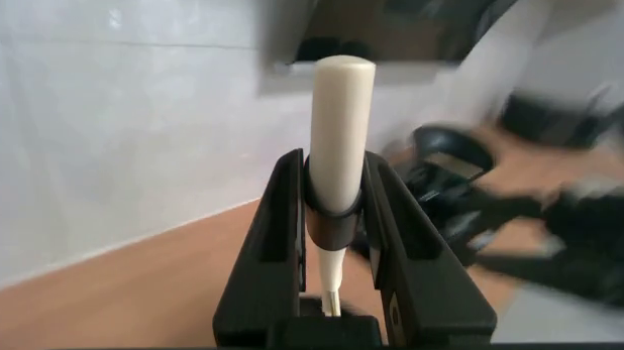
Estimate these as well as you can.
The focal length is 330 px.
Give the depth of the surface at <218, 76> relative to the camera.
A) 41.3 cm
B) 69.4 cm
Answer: B
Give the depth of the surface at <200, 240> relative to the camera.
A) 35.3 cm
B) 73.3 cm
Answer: B
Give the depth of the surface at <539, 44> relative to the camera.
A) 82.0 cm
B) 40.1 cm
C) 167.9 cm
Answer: C
